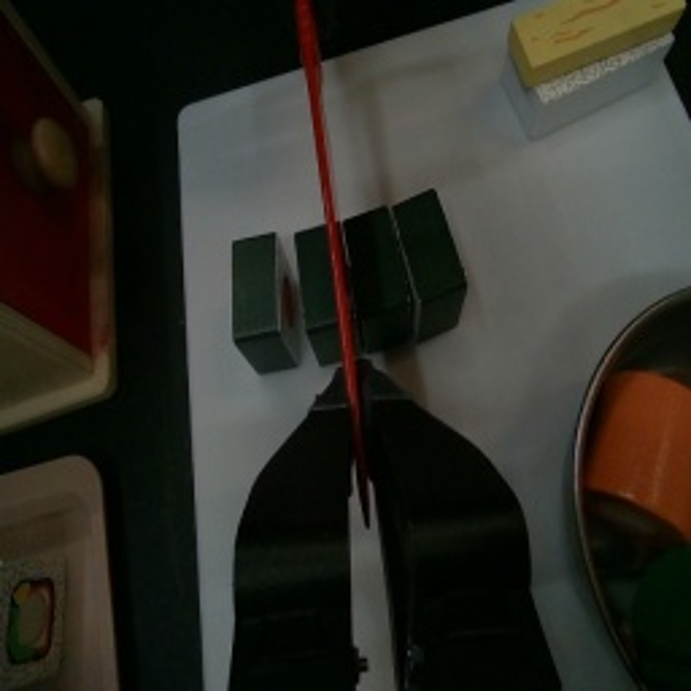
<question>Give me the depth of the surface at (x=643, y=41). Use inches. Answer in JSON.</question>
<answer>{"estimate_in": 8}</answer>
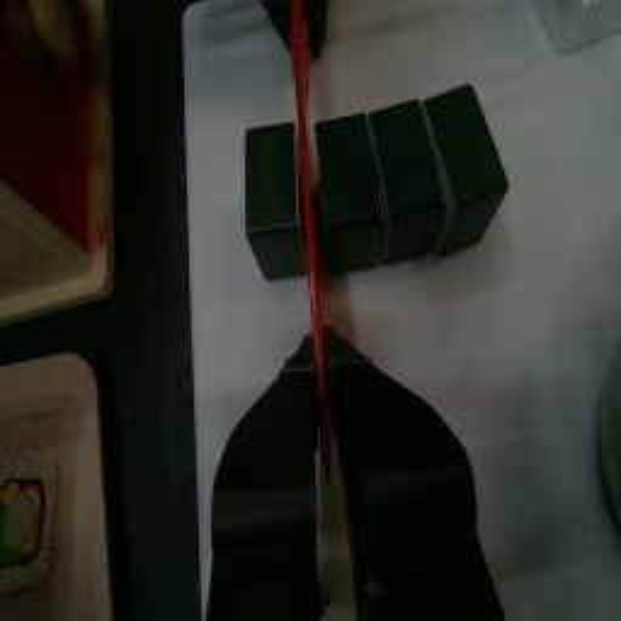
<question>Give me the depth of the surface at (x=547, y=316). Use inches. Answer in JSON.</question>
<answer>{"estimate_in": 6}</answer>
